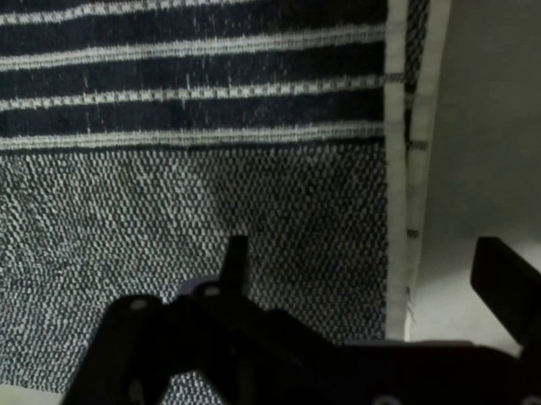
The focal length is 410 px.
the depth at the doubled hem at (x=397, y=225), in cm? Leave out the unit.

17.0

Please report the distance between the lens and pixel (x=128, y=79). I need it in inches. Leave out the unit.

7.6

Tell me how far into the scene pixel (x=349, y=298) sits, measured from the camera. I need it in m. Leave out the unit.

0.183

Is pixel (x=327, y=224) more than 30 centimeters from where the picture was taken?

No.

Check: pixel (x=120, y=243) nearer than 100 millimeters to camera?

No.

